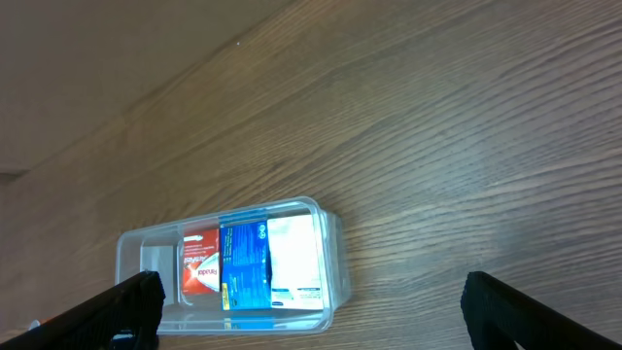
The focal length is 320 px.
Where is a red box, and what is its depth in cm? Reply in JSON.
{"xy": [201, 242], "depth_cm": 46.3}
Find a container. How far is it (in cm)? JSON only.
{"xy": [150, 246], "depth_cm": 46.3}
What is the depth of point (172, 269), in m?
0.49
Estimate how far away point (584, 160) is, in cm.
30.5
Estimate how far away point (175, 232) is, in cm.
45.1
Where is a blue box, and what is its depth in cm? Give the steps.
Location: (245, 251)
Edges: (245, 224), (246, 310)
Size in the image = √((246 − 245)² + (310 − 224)²) = 86 px
True size ≈ 11.0 cm
Distance from the camera = focal length × true size / size in the image = 320 × 11.0 / 86 = 40.9 cm
